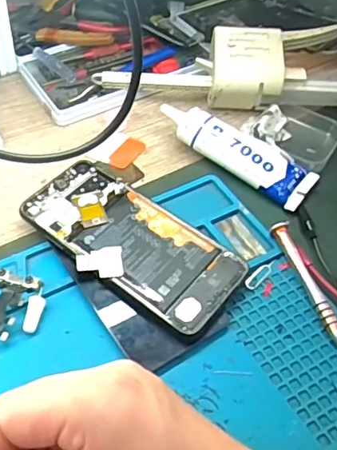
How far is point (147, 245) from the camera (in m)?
0.37
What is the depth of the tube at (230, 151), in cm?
43.4
